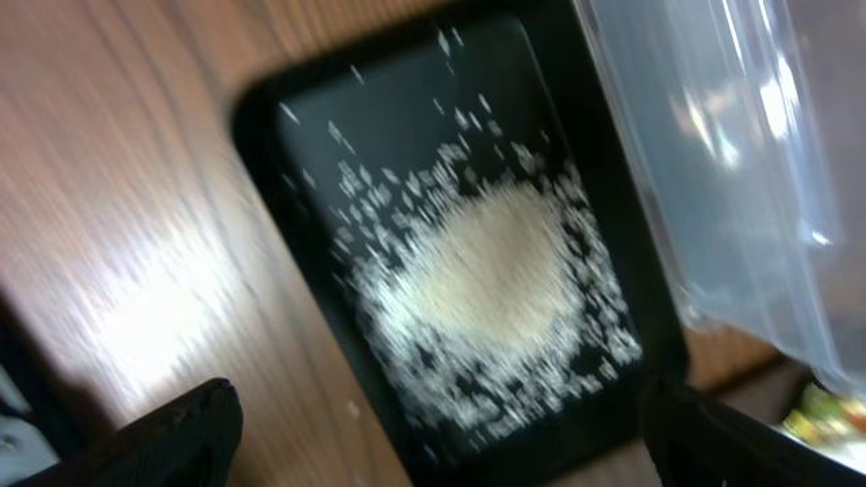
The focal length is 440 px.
Would a move to the left bring the gripper in line with the black tray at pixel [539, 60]? (yes/no) Answer: no
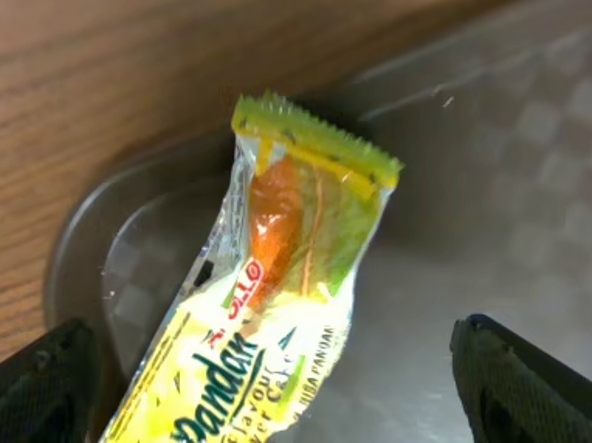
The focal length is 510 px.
Would a move to the left bring the gripper in line with the large dark brown serving tray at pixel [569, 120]? (yes/no) Answer: no
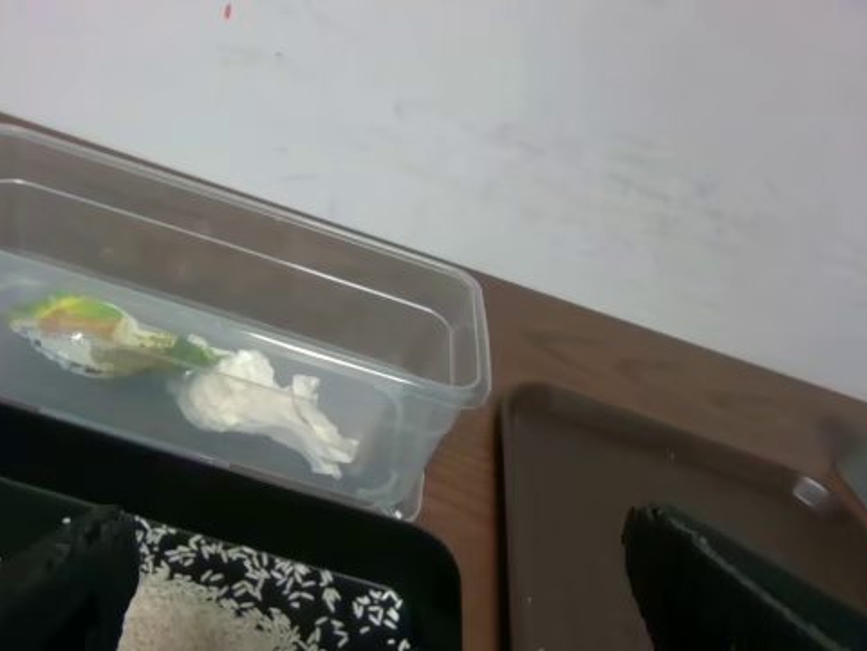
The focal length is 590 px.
Would a move to the left bring the gripper in line with the large dark brown serving tray at pixel [596, 462]? (yes/no) Answer: no
